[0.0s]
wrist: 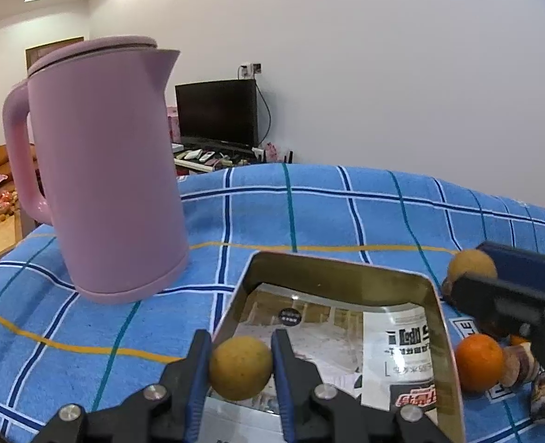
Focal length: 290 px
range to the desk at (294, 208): 34 cm.
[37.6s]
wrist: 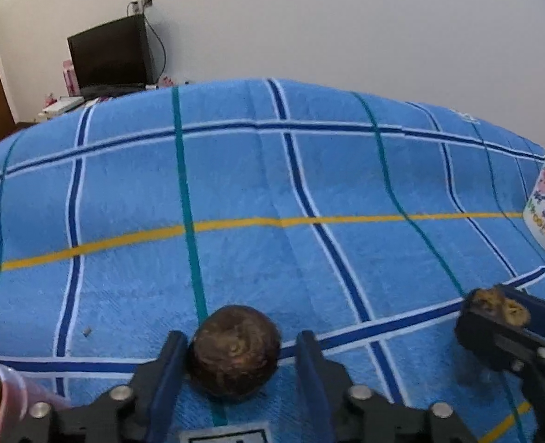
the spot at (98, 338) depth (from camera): 11 cm.
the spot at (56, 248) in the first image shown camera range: 26 cm.
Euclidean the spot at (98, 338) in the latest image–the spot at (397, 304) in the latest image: 16 cm.
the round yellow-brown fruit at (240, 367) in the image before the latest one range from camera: 9 cm.
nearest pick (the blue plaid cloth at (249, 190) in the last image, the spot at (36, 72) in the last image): The blue plaid cloth at (249, 190) in the last image.
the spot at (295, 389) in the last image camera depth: 11 cm.
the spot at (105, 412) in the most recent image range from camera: 5 cm.
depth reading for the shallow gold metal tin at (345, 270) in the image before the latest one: 22 cm.
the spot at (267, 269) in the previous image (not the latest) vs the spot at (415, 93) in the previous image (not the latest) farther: The spot at (415, 93) in the previous image (not the latest).
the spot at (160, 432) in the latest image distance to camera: 6 cm.
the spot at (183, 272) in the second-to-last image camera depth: 27 cm.
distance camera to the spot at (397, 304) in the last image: 14 cm.
